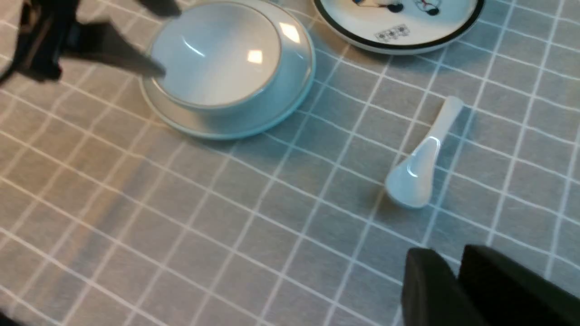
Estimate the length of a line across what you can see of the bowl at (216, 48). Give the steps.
Real size ≈ 12.3 cm
Edges: (165, 94), (268, 18)
Size in pixels = √((268 − 165)² + (94 − 18)²) = 128 px
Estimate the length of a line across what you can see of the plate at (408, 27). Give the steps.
Real size ≈ 14.4 cm
Edges: (330, 27), (470, 27)
Size in pixels = 470 − 330 = 140 px
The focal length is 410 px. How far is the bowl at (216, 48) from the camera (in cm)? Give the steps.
Depth = focal length × real size ÷ size in pixels = 410 × 12.3 ÷ 128 = 39.4 cm
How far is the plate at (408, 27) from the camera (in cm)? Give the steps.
Depth = focal length × real size ÷ size in pixels = 410 × 14.4 ÷ 140 = 42.2 cm
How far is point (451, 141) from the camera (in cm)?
39.7
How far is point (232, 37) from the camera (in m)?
0.40
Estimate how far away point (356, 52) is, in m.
0.45
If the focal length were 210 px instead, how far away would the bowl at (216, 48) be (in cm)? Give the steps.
Depth = focal length × real size ÷ size in pixels = 210 × 12.3 ÷ 128 = 20.2 cm
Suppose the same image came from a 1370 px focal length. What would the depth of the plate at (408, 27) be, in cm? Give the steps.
Depth = focal length × real size ÷ size in pixels = 1370 × 14.4 ÷ 140 = 140.9 cm
